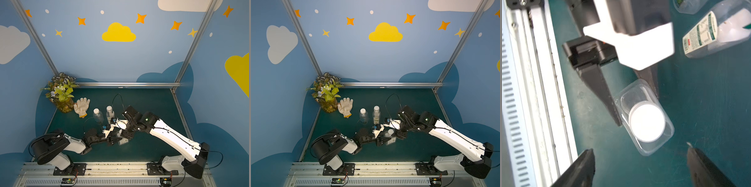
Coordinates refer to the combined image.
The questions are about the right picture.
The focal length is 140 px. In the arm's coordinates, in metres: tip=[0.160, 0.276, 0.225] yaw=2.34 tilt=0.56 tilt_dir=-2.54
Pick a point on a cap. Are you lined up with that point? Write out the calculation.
Cap: pixel (647, 123)
Going straight down, the gripper lands at: (635, 137)
Gap right in the image: about 0.012 m
Gap up in the image: about 0.014 m
Image right, in the arm's axes = (cos(yaw), sin(yaw)) = (cos(2.34), sin(2.34)) = (-0.696, 0.718)
Image up, in the arm's axes = (-sin(yaw), cos(yaw)) = (-0.718, -0.696)
Move = gap right * image right + gap up * image up = 0.012 * (-0.696, 0.718) + 0.014 * (-0.718, -0.696) = (-0.018, -0.001) m
Target = tip + move = (0.160, 0.276) + (-0.018, -0.001) = (0.142, 0.275) m
Length of the move = sqrt((-0.018)^2 + (-0.001)^2) = 0.018 m
Lined up (within 0.02 m)? 0.018 < 0.02, so yes
